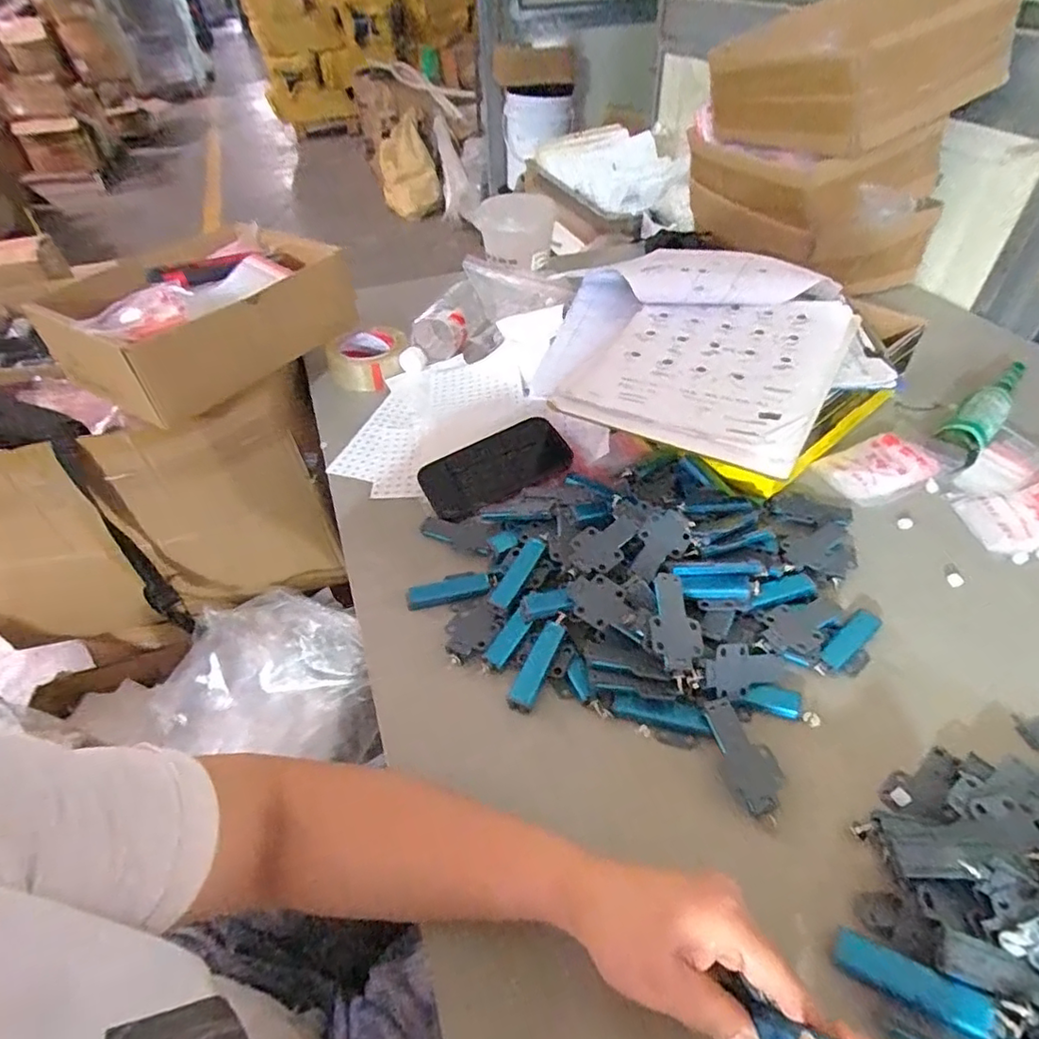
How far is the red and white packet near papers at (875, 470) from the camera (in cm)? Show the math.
Edges: (828, 490), (925, 449)
Actual size ≈ 11.6 cm
Size in the image = √((925 - 828)² + (490 - 449)²) = 105 px
Focal length ≈ 590 px
Depth = focal length × actual size / size in the image = 590 × 11.6 / 105 = 65.2 cm
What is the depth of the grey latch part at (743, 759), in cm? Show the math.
Edges: (709, 700), (774, 814)
Actual size ≈ 9.6 cm
Size in the image = √((774 - 709)² + (814 - 700)²) = 131 px
Depth = focal length × actual size / size in the image = 590 × 9.6 / 131 = 43.2 cm
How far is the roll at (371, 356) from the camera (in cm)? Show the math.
Edges: (327, 347), (407, 347)
Actual size ≈ 11.3 cm
Size in the image = 407 - 327 = 80 px
Depth = focal length × actual size / size in the image = 590 × 11.3 / 80 = 83.3 cm
